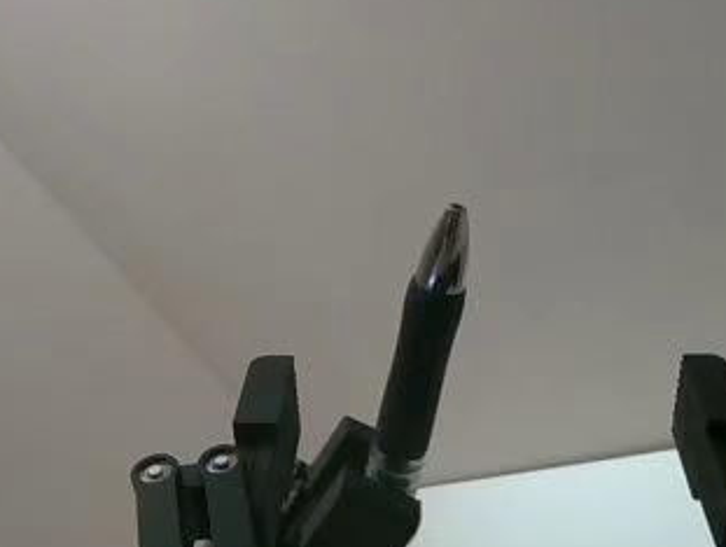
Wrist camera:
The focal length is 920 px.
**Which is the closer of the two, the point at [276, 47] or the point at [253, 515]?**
point at [253, 515]

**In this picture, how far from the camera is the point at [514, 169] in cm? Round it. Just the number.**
50

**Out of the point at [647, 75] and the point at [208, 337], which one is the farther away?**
point at [208, 337]

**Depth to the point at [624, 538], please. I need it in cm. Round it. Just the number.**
53

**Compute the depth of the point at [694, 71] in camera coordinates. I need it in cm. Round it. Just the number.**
39

